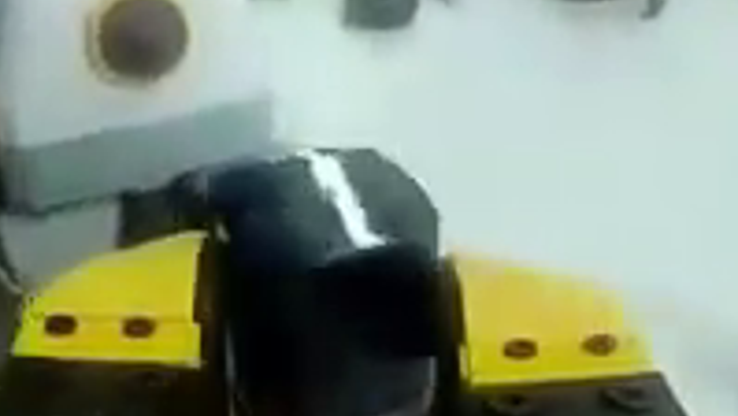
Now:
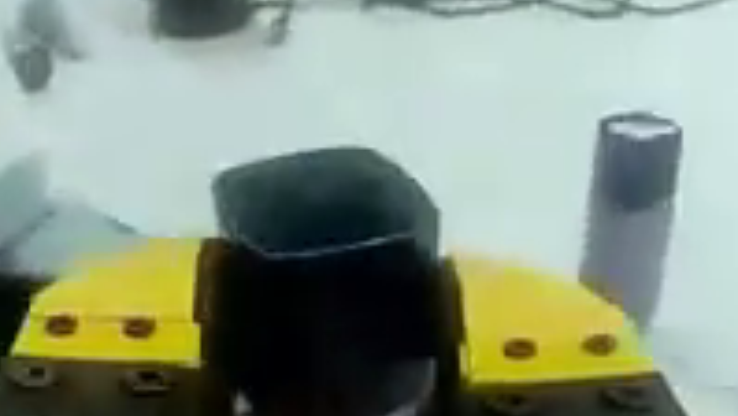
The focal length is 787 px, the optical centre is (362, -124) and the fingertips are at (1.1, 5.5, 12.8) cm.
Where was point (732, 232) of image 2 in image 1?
out of view
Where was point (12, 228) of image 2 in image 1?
[212, 158]
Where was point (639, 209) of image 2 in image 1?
out of view
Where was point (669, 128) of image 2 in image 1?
out of view
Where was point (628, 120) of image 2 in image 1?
out of view
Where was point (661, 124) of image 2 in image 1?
out of view
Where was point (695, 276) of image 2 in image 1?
out of view
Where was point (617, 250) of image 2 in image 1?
out of view
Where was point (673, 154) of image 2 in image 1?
out of view
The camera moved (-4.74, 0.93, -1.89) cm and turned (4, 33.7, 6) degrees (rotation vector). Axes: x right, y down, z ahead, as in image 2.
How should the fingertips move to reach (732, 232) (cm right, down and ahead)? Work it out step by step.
In image 1: out of view, so can't triangulate
Depth ≈ 28.1 cm
Right of the camera ≈ 15.6 cm
Down from the camera ≈ 15.0 cm
Offset = (right, down, depth) - fingertips = (15.6, 15.0, 28.1) - (1.1, 5.5, 12.8) = (14.5, 9.5, 15.3) cm
Between the fingers? no
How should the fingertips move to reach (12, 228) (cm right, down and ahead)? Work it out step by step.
In image 1: (212, 158)
Lens distortion: too large to triangulate
Depth ≈ 15.5 cm
Right of the camera ≈ -8.1 cm
Down from the camera ≈ 8.1 cm
Offset = (right, down, depth) - fingertips = (-8.1, 8.1, 15.5) - (1.1, 5.5, 12.8) = (-9.2, 2.6, 2.7) cm
Between the fingers? no
